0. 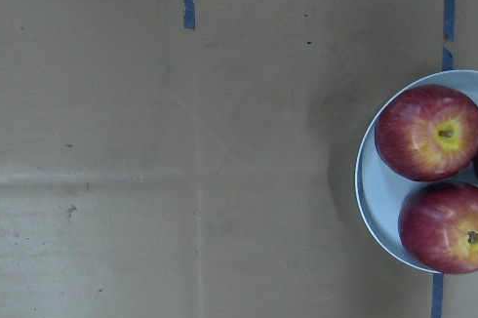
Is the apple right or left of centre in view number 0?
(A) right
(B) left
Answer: (A) right
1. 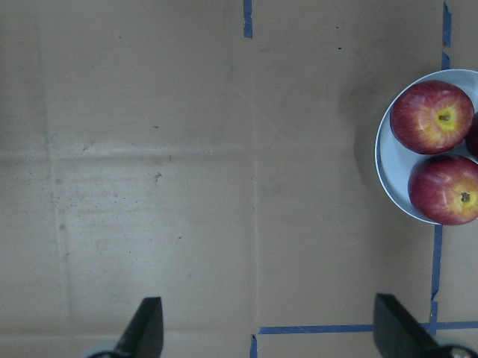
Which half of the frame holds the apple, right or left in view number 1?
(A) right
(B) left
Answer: (A) right
